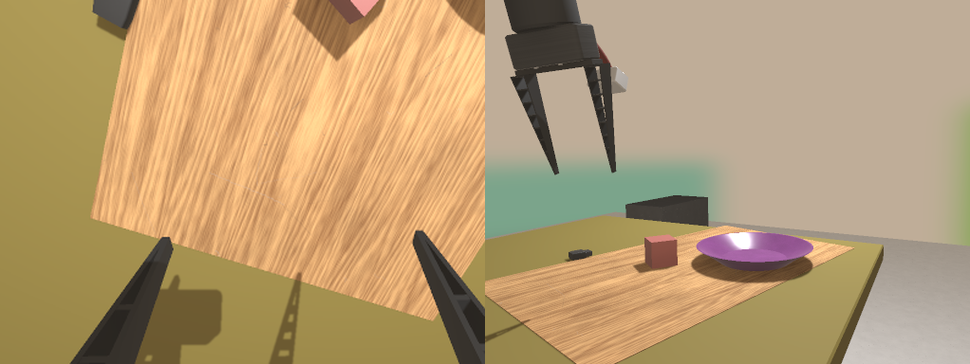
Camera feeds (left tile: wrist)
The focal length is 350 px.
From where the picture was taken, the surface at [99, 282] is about 30.2 cm away.
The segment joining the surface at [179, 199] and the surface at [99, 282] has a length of 10.1 cm.
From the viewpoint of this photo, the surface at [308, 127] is 24.9 cm away.
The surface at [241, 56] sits 24.0 cm from the camera.
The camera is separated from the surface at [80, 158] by 27.2 cm.
